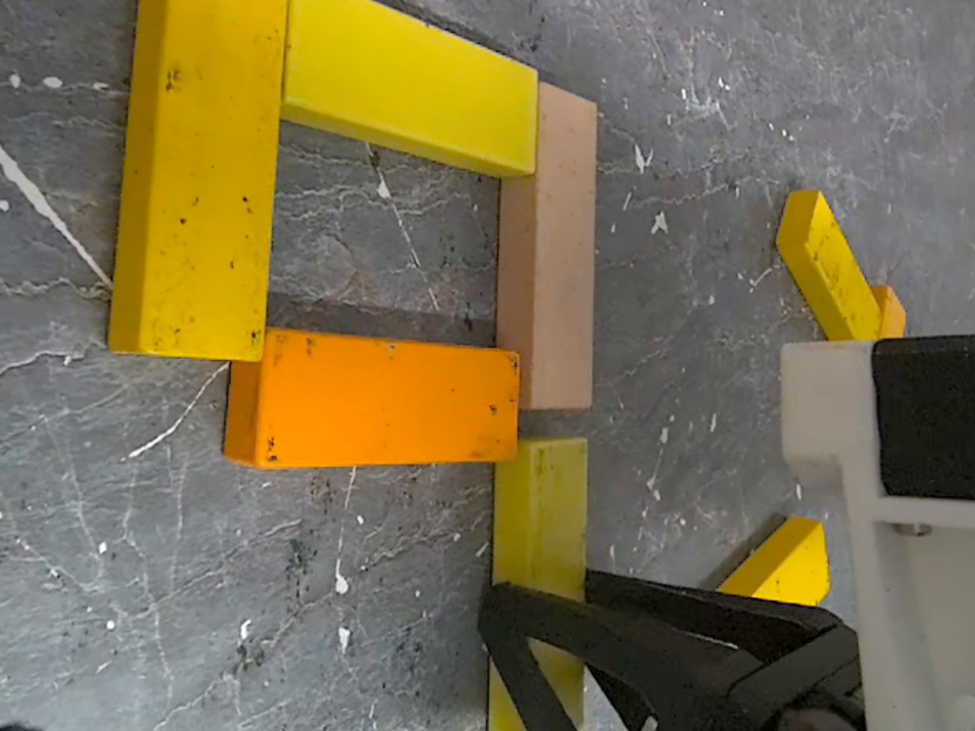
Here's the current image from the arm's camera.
(1) How wide does the yellow block at x=386, y=81 measure?
Solution: 3.2 cm
(2) Report the point-to-point distance between the yellow block at x=386, y=81 and the orange block at x=341, y=401.
Solution: 7.3 cm
